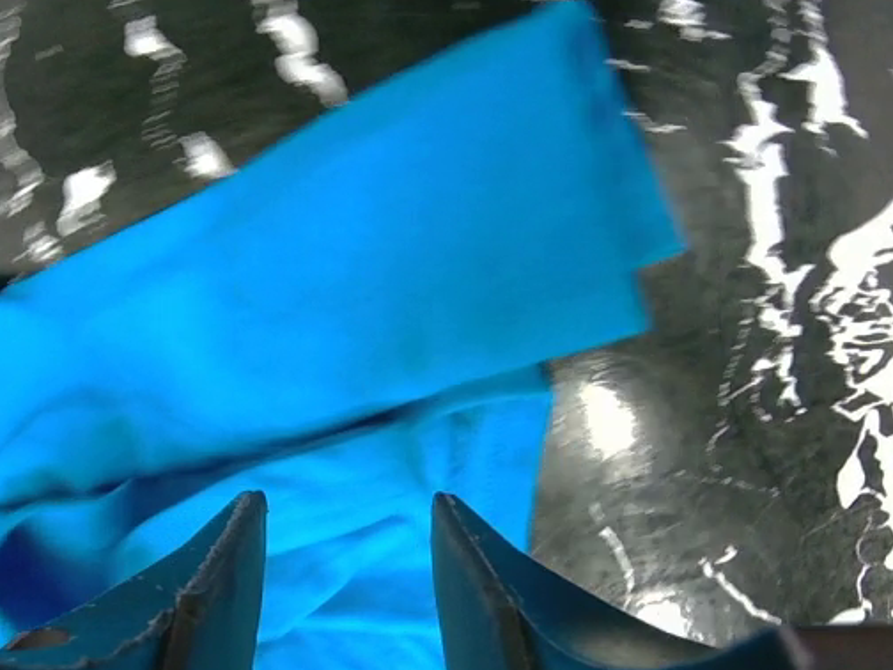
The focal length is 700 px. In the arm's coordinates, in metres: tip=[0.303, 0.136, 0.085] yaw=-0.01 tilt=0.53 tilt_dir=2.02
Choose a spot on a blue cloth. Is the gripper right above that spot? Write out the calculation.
Blue cloth: pixel (325, 334)
Going straight down, the gripper lands at: (380, 445)
Gap right in the image ≈ -0.013 m
Gap up in the image ≈ 0.030 m
Image right, in the arm's axes = (cos(yaw), sin(yaw)) = (cos(-0.01), sin(-0.01)) = (1.000, -0.010)
Image up, in the arm's axes = (-sin(yaw), cos(yaw)) = (0.010, 1.000)
Move = gap right × image right + gap up × image up = -0.013 × (1.000, -0.010) + 0.030 × (0.010, 1.000) = (-0.013, 0.030) m
Goal = tip + move = (0.303, 0.136) + (-0.013, 0.030) = (0.290, 0.166) m
Distance to move = √((-0.013)² + 0.030²) = 0.033 m
Lined up (within 0.02 m)? 0.033 ≥ 0.02, so no
